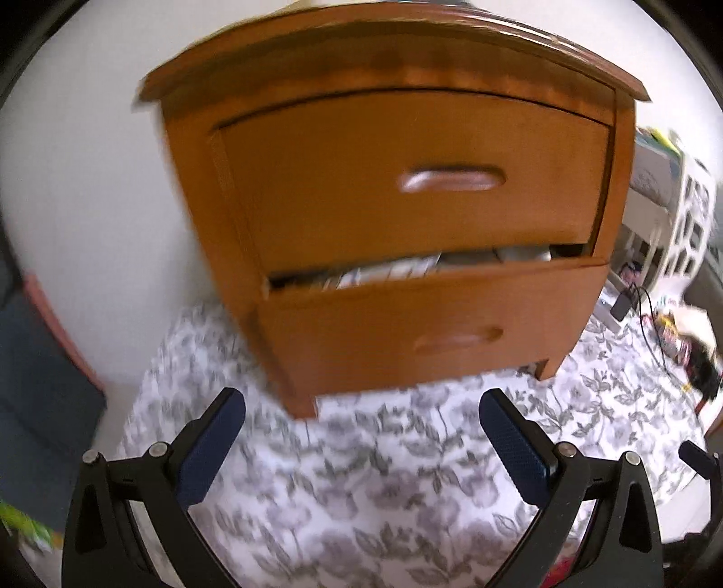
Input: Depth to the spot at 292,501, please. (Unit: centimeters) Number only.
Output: 19.4
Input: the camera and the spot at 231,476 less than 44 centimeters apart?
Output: yes
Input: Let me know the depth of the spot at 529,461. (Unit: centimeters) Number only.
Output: 6.6
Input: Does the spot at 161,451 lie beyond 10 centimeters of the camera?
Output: no
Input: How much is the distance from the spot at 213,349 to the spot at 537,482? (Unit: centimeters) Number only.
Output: 38.4
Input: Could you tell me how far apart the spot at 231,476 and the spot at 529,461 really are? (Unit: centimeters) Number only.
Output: 25.7
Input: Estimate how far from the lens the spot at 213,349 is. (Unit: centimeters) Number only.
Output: 34.4
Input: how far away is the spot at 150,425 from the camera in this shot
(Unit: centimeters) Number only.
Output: 25.9
